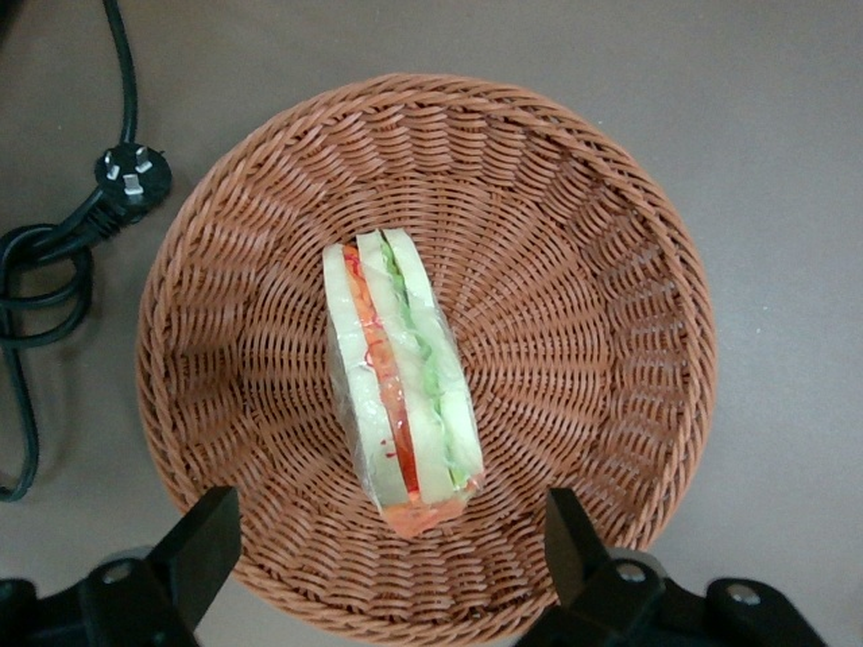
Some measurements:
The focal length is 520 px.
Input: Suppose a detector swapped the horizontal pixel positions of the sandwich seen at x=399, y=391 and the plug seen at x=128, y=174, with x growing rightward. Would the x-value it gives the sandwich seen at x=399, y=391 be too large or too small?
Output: too small
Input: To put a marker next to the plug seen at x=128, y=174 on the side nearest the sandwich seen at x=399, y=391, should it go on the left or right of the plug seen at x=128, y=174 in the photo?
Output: right
